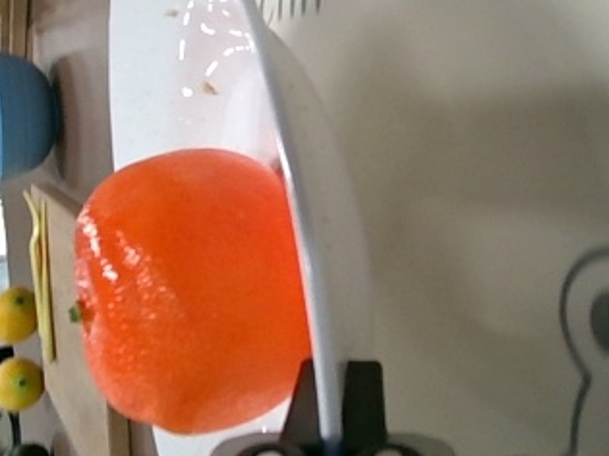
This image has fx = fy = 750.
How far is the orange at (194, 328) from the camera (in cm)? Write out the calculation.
Actual size ~ 6.9 cm
Endpoints: (168, 152), (210, 429)
Size in the image = sqrt((210 - 168)**2 + (429 - 152)**2) = 280 px
Distance from the camera = focal length * actual size / size in the image = 750 * 6.9 / 280 = 18.5 cm
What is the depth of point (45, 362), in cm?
84.3
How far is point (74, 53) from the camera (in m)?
0.651
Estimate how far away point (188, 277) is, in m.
0.169
